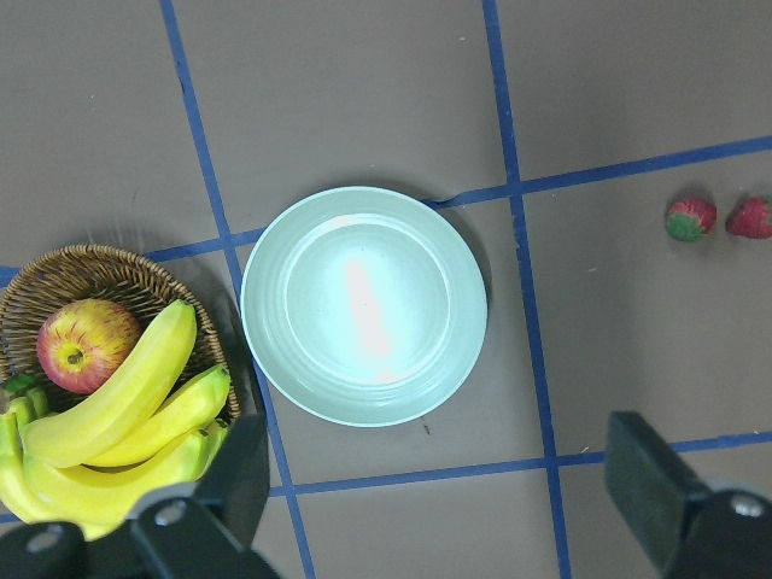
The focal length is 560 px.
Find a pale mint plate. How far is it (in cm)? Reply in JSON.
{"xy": [366, 306], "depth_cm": 46.2}
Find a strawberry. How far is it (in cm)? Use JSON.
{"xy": [690, 220], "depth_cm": 39.8}
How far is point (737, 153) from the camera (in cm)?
41.2
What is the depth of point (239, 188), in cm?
45.6
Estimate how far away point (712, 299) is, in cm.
43.9
